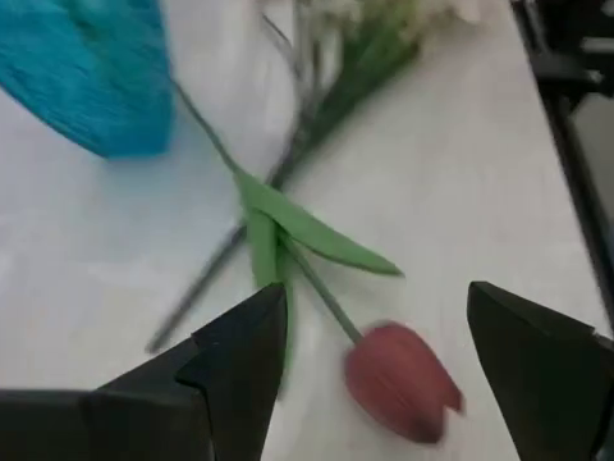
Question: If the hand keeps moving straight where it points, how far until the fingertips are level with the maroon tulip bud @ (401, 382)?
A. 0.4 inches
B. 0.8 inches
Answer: B

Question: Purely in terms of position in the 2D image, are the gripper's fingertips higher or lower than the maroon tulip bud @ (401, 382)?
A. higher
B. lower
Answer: A

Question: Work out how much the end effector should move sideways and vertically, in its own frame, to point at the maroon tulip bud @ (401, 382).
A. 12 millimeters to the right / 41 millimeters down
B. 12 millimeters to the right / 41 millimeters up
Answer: A

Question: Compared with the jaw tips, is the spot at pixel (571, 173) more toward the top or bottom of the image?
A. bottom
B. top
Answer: B

